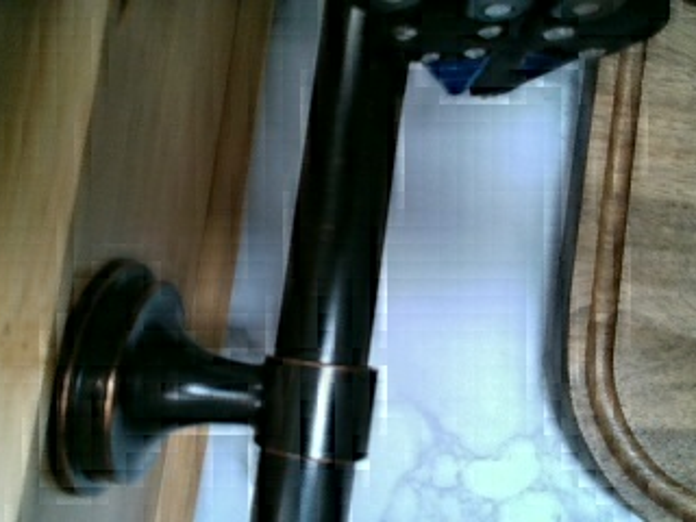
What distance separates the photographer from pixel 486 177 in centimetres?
22.7

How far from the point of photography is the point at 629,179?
21.9 centimetres

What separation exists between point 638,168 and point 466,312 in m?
0.07

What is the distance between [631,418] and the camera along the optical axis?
0.702 feet

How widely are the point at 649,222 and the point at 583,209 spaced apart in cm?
2.2

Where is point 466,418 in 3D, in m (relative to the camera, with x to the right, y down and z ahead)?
(0.039, 0.052, 0.222)

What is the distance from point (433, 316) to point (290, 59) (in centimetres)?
10.1

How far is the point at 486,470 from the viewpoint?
0.22 metres

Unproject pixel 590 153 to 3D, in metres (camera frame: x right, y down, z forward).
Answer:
(0.078, -0.035, 0.218)

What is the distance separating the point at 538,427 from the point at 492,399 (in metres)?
0.02

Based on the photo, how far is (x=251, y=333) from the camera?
224 millimetres

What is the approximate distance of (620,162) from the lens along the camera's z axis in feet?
0.72

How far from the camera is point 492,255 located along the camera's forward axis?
0.738ft

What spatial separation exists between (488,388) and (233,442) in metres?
0.09

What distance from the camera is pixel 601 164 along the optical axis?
0.22 meters

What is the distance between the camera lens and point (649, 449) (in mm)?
213

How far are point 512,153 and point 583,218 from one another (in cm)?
3.2

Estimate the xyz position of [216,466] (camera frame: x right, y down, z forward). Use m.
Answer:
(-0.044, 0.068, 0.223)
